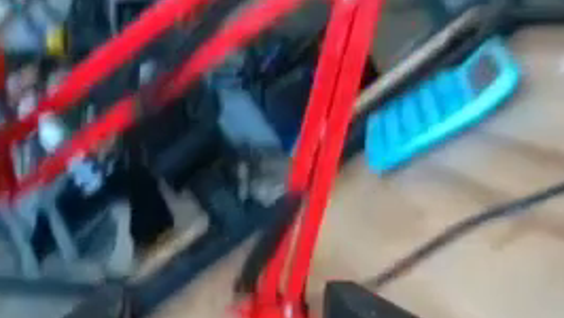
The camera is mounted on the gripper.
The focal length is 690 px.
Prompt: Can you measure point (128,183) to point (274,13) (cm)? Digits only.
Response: 242.8

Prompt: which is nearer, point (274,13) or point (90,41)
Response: point (274,13)

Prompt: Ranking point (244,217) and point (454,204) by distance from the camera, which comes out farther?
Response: point (244,217)

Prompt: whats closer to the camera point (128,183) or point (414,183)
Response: point (414,183)

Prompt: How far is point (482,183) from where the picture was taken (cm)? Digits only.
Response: 56.4

